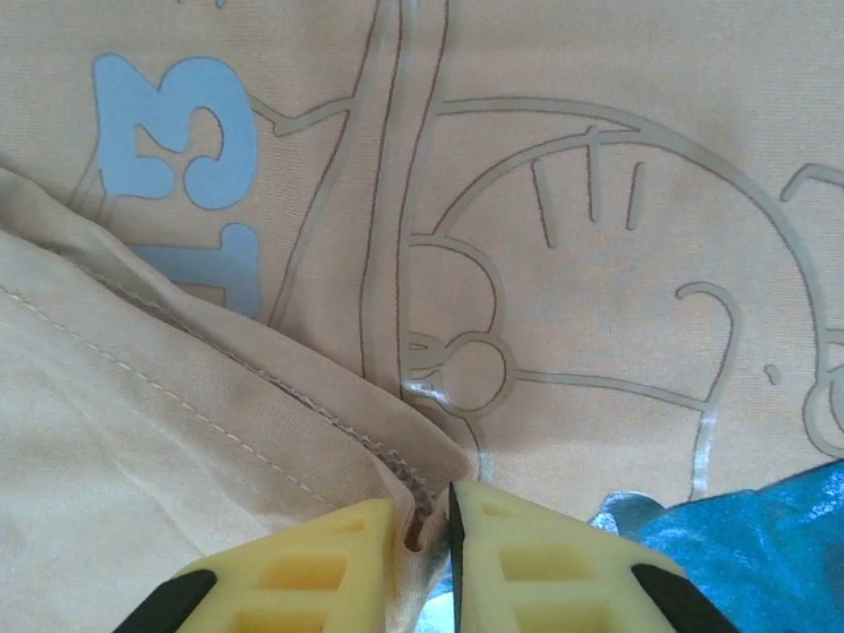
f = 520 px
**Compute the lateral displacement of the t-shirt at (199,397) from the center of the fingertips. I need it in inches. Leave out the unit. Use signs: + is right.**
-1.6

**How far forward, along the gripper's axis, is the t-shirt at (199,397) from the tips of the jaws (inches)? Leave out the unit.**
0.4

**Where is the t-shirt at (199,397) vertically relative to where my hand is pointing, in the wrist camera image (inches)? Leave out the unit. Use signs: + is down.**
-0.7

